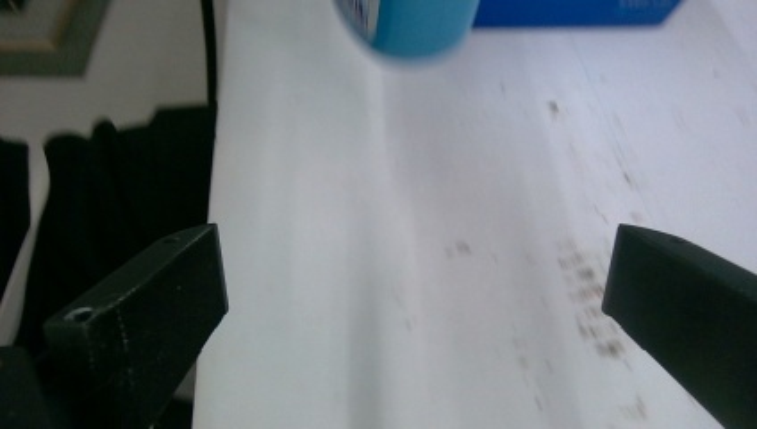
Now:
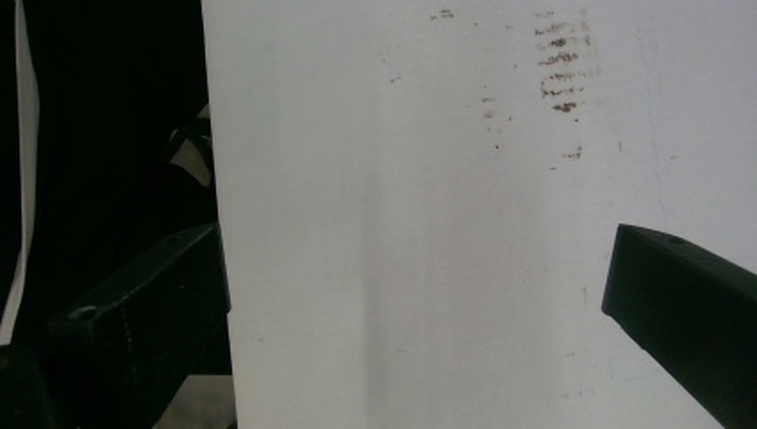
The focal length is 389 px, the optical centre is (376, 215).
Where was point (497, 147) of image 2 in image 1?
[540, 406]
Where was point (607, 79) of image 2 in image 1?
hidden
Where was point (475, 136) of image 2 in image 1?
[512, 393]
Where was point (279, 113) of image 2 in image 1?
[277, 367]
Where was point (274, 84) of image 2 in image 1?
[274, 332]
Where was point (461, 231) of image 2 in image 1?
out of view
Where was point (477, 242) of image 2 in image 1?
out of view
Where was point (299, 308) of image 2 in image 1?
out of view
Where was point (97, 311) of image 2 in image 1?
on the gripper
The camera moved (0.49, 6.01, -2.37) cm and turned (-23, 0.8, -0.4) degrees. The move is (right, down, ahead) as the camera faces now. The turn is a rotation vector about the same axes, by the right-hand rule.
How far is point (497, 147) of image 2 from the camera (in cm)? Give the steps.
Same point in image 1: (540, 406)
Lens distortion: small
With the camera's turn undone = (540, 406) rotated by (23, -0.8, 0.4) degrees = (517, 237)
Disparity in y = 237 - 147 = 90 px
Pixels from centre = 237 - 215 = 22 px
Depth = (focal length * move down - pixels from centre * move ahead) / disparity = (389 * 6.01 - 22 * (-2.37)) / 90 = (2337.89 - (-52.14)) / 90 = 2390.03 / 90 = 26.6 cm
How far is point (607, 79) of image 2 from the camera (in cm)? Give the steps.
Same point in image 1: hidden, so can't triangulate
Depth by eye ~ 26.6 cm
